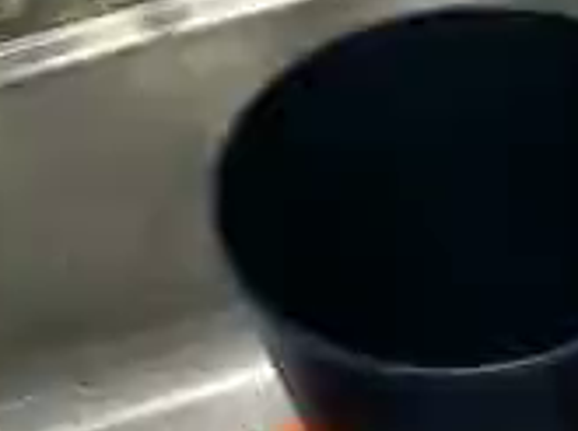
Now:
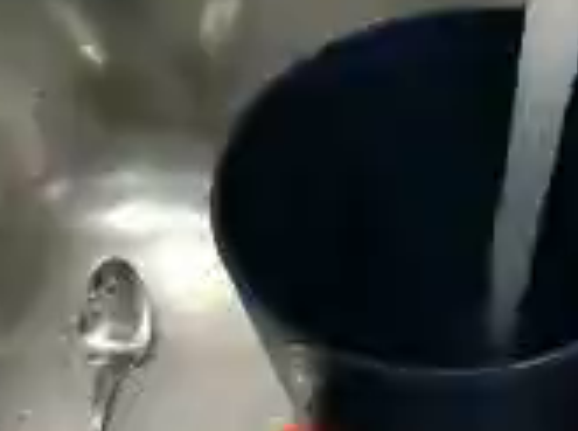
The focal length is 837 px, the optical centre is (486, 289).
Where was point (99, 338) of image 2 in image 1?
out of view
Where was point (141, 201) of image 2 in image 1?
out of view
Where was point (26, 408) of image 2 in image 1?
out of view
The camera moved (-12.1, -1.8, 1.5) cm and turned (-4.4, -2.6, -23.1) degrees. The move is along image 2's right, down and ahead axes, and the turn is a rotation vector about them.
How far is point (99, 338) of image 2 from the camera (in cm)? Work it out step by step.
Match in image 1: out of view, so can't triangulate
Estimated depth: about 41.9 cm
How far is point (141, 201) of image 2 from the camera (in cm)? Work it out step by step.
Match in image 1: out of view, so can't triangulate
Estimated depth: about 44.3 cm
